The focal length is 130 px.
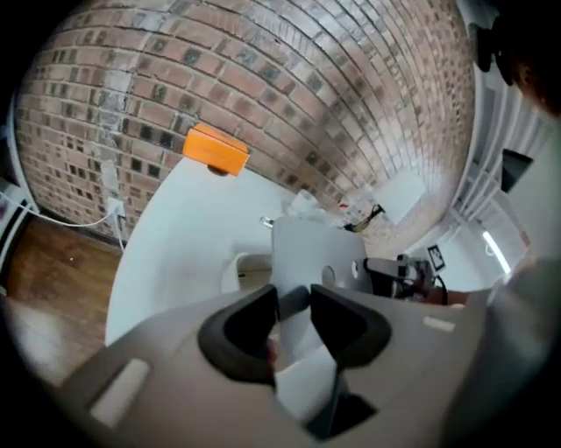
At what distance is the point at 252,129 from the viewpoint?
1.109ft

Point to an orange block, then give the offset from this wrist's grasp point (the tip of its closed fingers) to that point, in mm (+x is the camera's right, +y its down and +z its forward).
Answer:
(216, 149), offset (-177, -232, 163)

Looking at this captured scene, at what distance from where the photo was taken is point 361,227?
47.1 centimetres

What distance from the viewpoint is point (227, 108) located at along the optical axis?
274 millimetres

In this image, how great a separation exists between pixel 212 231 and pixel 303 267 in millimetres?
160

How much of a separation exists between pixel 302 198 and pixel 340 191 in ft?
1.309

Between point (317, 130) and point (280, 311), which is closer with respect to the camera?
point (280, 311)

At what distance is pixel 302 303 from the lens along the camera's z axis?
10.5cm

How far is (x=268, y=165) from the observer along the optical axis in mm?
442

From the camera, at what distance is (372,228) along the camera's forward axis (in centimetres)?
106.6

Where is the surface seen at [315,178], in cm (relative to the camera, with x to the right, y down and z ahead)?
(12.1, -18.7, 52.9)

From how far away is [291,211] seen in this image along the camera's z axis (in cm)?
34.6

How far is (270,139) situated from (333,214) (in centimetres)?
32.8

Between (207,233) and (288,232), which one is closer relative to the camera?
(288,232)

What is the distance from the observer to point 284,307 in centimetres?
9.7

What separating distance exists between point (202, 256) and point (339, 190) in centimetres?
62.8

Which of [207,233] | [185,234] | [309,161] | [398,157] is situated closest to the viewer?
[185,234]

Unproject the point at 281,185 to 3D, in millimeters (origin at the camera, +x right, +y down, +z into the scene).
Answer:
(-18, -148, 519)

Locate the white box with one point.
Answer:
(247, 268)
